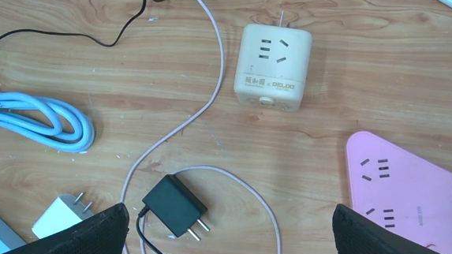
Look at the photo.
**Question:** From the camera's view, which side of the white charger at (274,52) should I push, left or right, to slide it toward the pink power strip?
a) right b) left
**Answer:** b)

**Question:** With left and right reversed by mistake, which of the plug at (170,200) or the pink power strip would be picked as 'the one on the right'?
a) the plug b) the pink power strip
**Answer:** a)

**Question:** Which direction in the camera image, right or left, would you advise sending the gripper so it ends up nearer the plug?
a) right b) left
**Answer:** b)

